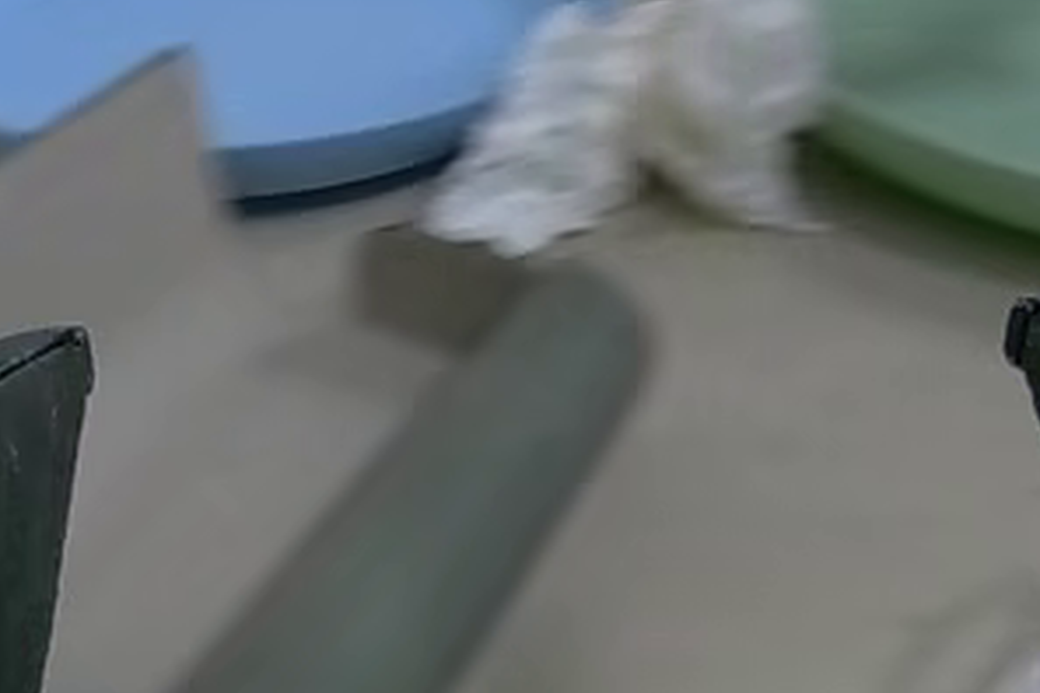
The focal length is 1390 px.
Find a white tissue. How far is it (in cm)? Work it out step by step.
Pixel: (688, 89)
Opposite edges: (494, 110), (822, 76)
Size in the image = √((822 − 494)² + (110 − 76)²) = 330 px
True size ≈ 6.6 cm
Distance from the camera = focal length × true size ÷ size in the image = 1390 × 6.6 ÷ 330 = 27.8 cm
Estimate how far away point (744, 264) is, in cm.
26.4
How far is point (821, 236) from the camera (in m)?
0.272
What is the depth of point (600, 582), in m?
0.200
